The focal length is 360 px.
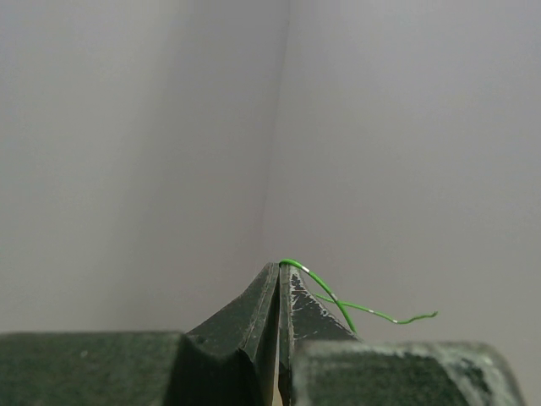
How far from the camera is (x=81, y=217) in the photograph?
37.0 cm

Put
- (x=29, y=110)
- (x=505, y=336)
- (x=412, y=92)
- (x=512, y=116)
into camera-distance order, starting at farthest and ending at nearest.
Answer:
(x=505, y=336) > (x=412, y=92) > (x=512, y=116) > (x=29, y=110)

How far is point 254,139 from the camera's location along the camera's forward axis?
1.960 feet

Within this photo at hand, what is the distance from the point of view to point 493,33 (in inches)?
16.55

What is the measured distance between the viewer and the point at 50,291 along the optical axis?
355 mm

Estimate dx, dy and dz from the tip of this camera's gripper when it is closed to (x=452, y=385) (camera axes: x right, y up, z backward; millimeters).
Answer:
(11, 11, 118)

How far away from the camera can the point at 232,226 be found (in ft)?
2.016

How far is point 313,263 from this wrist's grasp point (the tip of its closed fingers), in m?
0.547

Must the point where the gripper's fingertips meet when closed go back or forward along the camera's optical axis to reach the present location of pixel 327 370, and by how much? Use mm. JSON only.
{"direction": "back", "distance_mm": 116}

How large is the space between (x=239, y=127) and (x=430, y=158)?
287 mm

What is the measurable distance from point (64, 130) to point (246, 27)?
292 mm

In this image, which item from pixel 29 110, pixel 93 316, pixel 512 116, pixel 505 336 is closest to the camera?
pixel 29 110

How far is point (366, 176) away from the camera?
22.44 inches

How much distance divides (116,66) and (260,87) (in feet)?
0.830

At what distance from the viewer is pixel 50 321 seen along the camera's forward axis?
1.186 ft

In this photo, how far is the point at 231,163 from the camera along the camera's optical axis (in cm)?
56.4

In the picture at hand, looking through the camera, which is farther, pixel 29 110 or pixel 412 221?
pixel 412 221

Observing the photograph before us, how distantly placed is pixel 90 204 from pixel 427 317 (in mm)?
540

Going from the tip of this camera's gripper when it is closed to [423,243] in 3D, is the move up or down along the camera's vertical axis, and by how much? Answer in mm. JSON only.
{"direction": "down", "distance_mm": 38}

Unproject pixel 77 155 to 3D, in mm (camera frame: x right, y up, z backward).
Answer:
(-181, 45, -358)

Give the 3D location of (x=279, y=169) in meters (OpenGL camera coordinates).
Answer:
(0.017, 0.059, -0.650)

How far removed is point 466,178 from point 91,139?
1.540 feet

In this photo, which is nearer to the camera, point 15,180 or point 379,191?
point 15,180

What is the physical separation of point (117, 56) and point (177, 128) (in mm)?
108

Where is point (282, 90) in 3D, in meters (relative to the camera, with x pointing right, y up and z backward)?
(0.021, 0.187, -0.603)

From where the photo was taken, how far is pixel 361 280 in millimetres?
645

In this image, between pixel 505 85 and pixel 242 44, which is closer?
pixel 505 85
